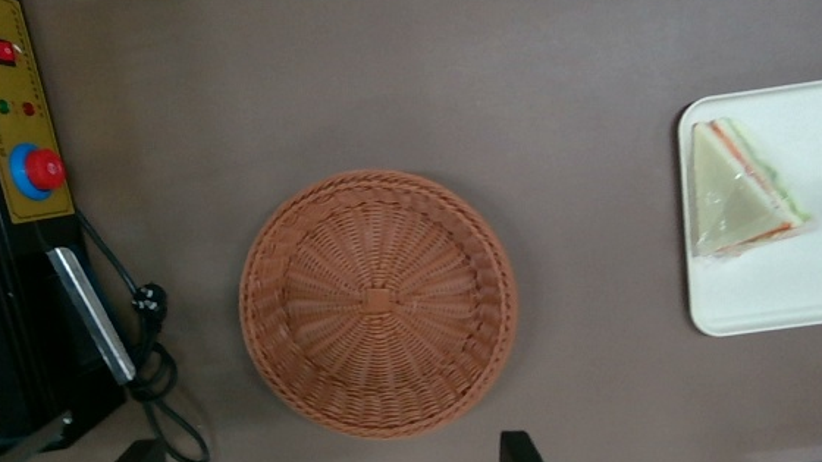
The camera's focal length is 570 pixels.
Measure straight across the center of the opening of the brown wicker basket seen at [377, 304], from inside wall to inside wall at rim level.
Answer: about 28cm
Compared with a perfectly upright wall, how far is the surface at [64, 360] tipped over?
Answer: about 2°
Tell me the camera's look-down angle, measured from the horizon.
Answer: about 82°
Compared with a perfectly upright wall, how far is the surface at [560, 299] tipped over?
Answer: about 90°
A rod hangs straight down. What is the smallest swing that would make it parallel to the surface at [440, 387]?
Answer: about 48°
